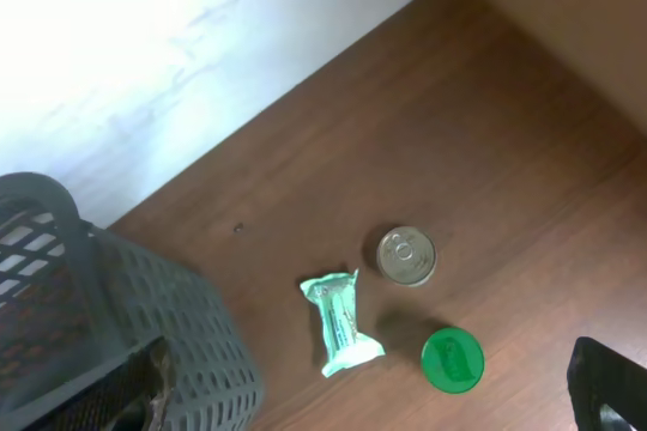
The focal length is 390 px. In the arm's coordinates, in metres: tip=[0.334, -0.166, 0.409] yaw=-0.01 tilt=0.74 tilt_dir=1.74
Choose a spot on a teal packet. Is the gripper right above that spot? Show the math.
Teal packet: at (355, 348)
Where the gripper would land: (428, 338)
Offset right in the picture ≈ -0.088 m
Offset up in the picture ≈ -0.013 m
Picture right, in the arm's axes = (cos(yaw), sin(yaw)) = (cos(-0.01), sin(-0.01)) = (1.000, -0.010)
Picture up, in the arm's axes = (-sin(yaw), cos(yaw)) = (0.010, 1.000)
Move = offset right × picture right + offset up × picture up = -0.088 × (1.000, -0.010) + (-0.013) × (0.010, 1.000) = (-0.088, -0.012) m
Goal = tip + move = (0.334, -0.166) + (-0.088, -0.012) = (0.246, -0.178) m
Distance to move = √((-0.088)² + (-0.012)²) = 0.089 m
Lined up (within 0.02 m)? 0.089 ≥ 0.02, so no
